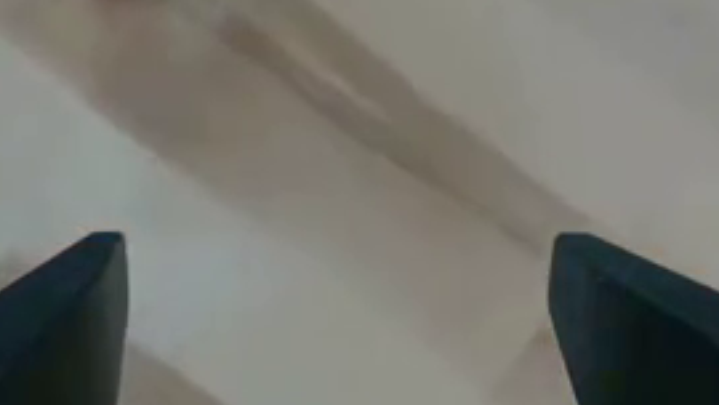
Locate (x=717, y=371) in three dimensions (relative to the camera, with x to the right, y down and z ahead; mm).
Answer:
(31, 14, 80)

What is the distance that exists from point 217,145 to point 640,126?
0.375 feet

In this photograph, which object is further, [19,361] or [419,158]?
[419,158]

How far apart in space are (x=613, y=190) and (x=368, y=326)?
76 millimetres

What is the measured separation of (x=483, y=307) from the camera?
9.61 inches

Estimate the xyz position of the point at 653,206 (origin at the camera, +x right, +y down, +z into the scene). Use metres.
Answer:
(0.079, 0.001, 0.244)

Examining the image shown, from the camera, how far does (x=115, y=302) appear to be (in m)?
0.097

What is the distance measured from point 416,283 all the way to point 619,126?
0.226 ft

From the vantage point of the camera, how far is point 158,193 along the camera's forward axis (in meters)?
0.233

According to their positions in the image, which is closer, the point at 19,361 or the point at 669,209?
the point at 19,361

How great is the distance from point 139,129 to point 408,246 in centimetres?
7.9

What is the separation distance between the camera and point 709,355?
0.263ft

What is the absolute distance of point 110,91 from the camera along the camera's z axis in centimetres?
22.9

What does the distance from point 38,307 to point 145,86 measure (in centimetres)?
15.7

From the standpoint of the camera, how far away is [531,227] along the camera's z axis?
24.2 cm

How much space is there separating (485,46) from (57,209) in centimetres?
12.4

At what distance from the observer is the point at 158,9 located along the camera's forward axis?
0.743ft

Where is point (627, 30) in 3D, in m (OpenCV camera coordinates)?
(0.071, -0.046, 0.237)

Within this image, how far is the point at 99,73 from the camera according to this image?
22.8 centimetres

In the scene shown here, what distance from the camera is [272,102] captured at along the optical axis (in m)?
0.232

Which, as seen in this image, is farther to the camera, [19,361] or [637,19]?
[637,19]
